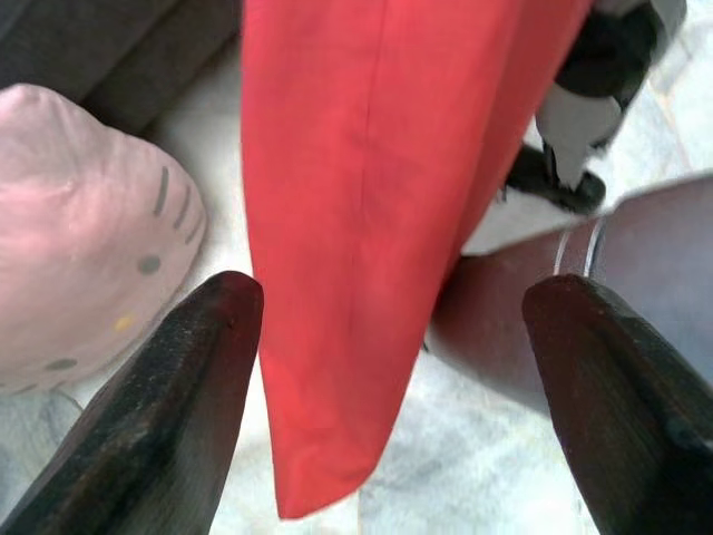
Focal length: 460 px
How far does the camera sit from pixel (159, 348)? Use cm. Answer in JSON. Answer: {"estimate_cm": 6.6}
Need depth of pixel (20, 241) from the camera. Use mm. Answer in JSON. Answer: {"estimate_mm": 474}
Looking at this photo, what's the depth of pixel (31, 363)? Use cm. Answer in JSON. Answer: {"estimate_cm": 57.7}
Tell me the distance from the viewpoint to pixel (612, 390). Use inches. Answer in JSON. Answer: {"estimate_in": 2.7}
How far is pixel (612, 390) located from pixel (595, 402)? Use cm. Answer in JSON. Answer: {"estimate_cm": 0.5}
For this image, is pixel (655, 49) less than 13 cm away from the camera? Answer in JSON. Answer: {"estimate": false}
